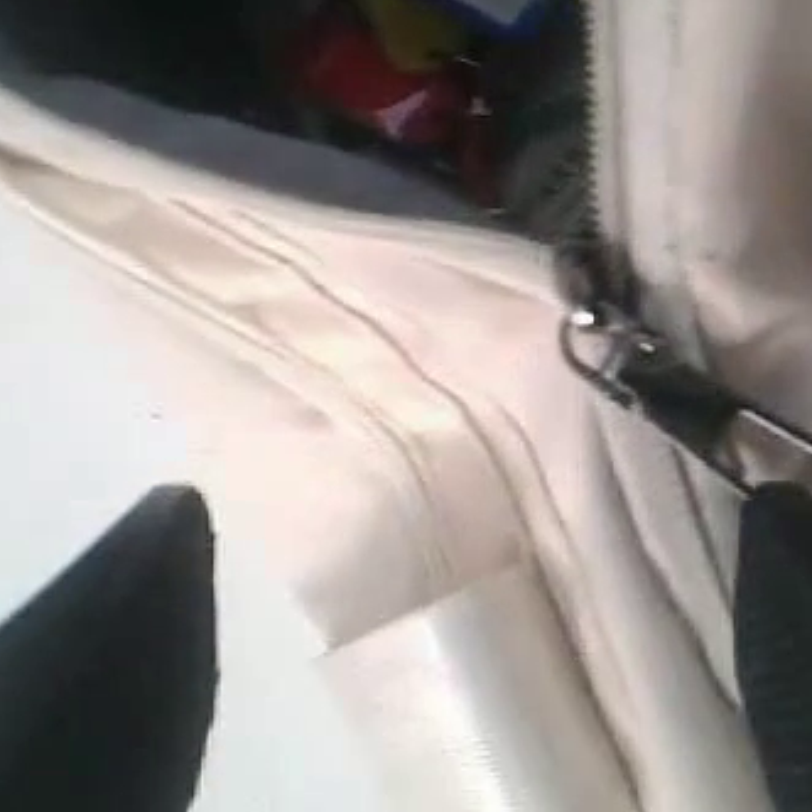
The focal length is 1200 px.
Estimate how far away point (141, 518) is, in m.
0.106
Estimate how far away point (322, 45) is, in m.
0.279
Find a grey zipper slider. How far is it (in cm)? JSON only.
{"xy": [634, 366], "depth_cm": 14.8}
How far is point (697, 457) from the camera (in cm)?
14.6
